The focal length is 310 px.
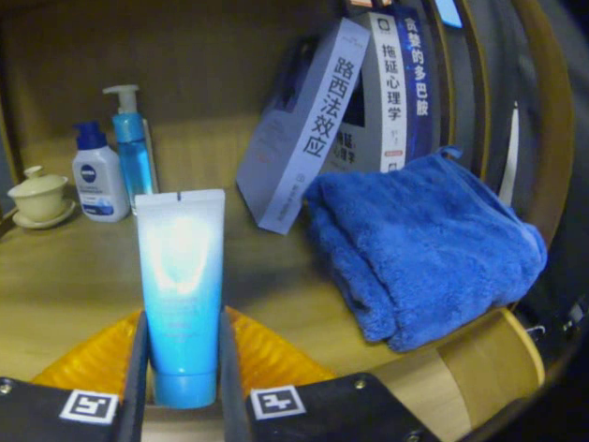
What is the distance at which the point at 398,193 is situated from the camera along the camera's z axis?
0.797 ft

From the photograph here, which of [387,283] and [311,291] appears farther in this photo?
[311,291]

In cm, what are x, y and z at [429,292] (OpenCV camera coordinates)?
(7.9, 4.5, 15.7)

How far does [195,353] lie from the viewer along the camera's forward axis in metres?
0.11

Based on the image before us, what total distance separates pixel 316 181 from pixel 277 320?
0.450 feet

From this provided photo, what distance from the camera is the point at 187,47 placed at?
333mm

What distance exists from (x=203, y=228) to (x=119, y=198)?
0.861 feet

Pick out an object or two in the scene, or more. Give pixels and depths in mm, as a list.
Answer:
- wooden countertop (26, 297): 176 mm
- saucer (36, 225): 273 mm
- light blue squeeze tube (181, 289): 113 mm
- blue pump bottle (132, 143): 300 mm
- folded blue towel (420, 250): 181 mm
- blue cap (90, 139): 271 mm

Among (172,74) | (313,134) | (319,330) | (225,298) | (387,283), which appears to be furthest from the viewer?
(172,74)

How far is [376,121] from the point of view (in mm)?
294

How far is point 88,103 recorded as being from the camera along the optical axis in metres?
0.32

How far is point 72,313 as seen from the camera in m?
0.18

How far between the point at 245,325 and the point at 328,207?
0.15m

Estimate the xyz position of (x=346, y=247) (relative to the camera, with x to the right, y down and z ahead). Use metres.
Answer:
(0.037, 0.021, 0.212)

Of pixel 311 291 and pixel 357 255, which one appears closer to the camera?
pixel 357 255

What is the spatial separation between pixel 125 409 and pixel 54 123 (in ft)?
1.44

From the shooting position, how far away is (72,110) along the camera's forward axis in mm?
311

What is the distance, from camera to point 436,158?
0.919 ft
